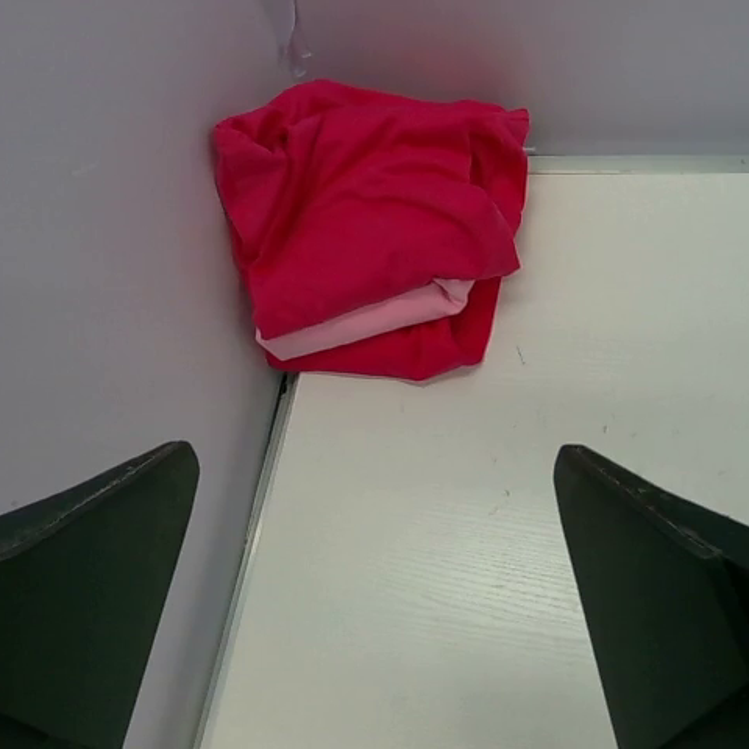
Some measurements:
Prompt: Looking at the image, is the magenta-red t-shirt at (375, 234) situated on the gripper's left or right?
Response: Left.

